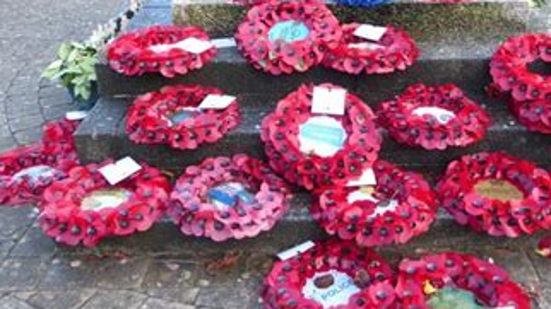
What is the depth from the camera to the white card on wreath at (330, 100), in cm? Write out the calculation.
Edge pixels: (311, 101), (345, 101)
Real size across the line of sight: about 15.2 cm
Size in pixels = 345 - 311 = 34 px
Focal length: about 630 px
Distance from the camera = focal length * real size / size in pixels = 630 * 15.2 / 34 = 281.6 cm
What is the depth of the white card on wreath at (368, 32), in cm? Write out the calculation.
Edge pixels: (354, 30), (383, 34)
Real size across the line of sight: about 14.8 cm
Size in pixels = sqrt((383 - 354)^2 + (34 - 30)^2) = 29 px
Distance from the camera = focal length * real size / size in pixels = 630 * 14.8 / 29 = 321.5 cm
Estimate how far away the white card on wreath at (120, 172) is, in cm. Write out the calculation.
Edge pixels: (104, 178), (135, 161)
Real size across the line of sight: about 15.8 cm
Size in pixels = sqrt((135 - 104)^2 + (178 - 161)^2) = 35 px
Distance from the camera = focal length * real size / size in pixels = 630 * 15.8 / 35 = 284.4 cm
